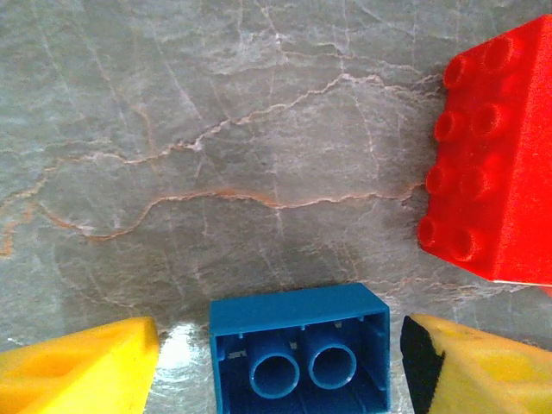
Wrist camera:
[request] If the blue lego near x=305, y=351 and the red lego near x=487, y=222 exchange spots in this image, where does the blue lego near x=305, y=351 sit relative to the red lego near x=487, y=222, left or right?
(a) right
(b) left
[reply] a
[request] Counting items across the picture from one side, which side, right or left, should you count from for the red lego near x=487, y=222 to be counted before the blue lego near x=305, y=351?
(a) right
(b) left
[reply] a
